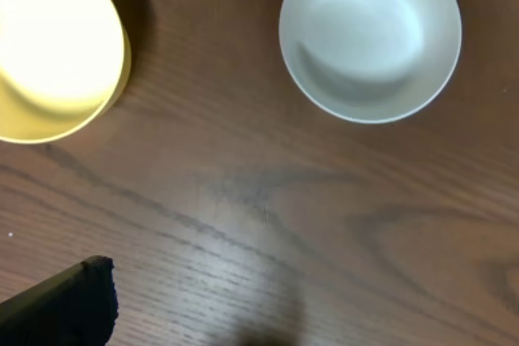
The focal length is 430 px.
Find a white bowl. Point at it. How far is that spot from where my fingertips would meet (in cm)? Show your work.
Where the fingertips would meet: at (308, 282), depth ~ 9.5 cm
White bowl: at (369, 29), depth ~ 32.0 cm
Forward = object depth - fingertip depth = 32.0 - 9.5 = 22.5 cm
Right of the fingertips ~ 4.4 cm
Down from the fingertips ~ -11.0 cm
Distance = sqrt(forward**2 + right**2 + down**2) = sqrt(22.5**2 + 4.4**2 + (-11.0)**2) = 25.4 cm
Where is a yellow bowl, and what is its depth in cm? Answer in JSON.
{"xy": [28, 44], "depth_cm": 30.4}
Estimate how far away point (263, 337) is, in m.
0.319
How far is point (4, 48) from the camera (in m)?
0.301
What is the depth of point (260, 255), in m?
0.318
